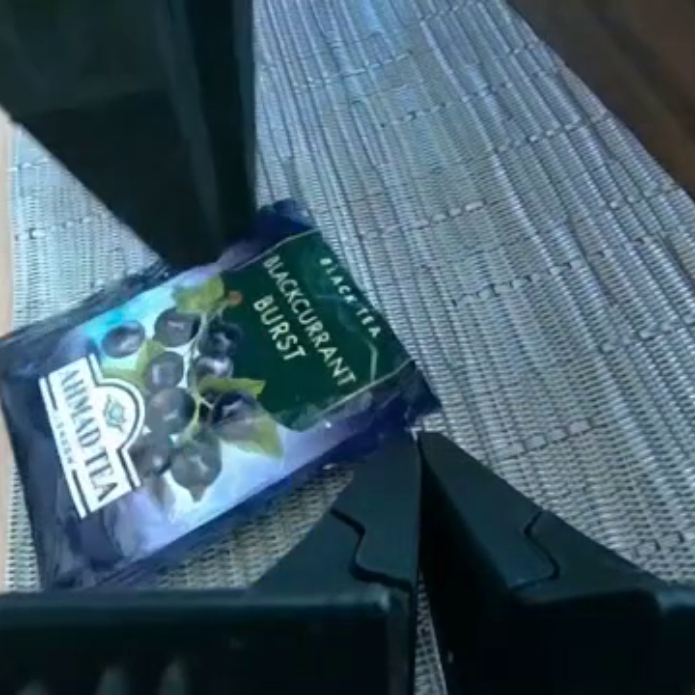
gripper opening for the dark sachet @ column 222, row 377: 71 mm
